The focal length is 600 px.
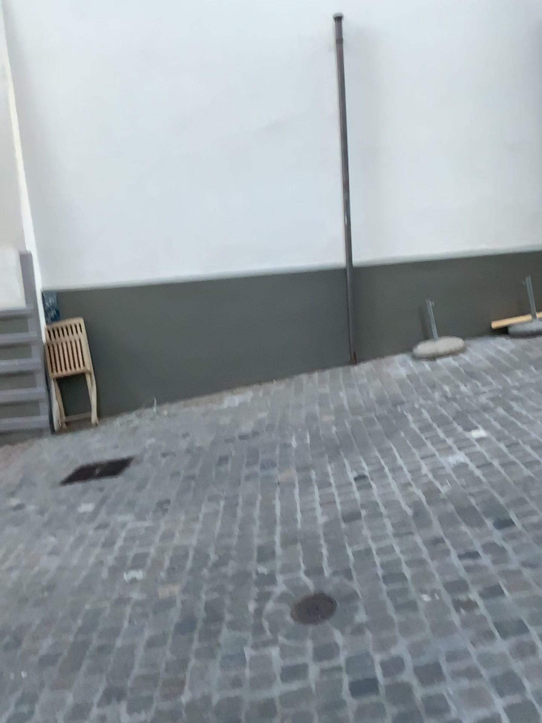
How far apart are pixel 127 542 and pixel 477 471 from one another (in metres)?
1.89

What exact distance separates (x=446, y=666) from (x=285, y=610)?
68cm

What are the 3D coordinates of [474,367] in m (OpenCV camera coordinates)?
(1.67, 0.11, 4.91)

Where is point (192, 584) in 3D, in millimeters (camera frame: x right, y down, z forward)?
(-348, 1033, 2688)

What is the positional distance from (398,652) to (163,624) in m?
0.97

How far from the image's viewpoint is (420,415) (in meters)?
4.14

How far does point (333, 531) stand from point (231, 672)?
928 mm

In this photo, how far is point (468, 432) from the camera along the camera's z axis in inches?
143

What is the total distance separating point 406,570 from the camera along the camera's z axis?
243 cm

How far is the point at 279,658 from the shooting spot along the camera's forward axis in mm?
2107

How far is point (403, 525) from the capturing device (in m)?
2.76

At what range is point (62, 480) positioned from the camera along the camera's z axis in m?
4.55

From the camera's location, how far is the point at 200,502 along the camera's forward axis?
140 inches

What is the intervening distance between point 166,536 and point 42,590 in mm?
649

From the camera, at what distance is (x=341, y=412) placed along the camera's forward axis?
463cm

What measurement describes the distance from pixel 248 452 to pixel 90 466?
1384 millimetres

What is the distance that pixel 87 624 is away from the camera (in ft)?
8.42

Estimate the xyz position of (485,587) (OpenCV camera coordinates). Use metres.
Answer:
(0.80, 0.86, 2.22)
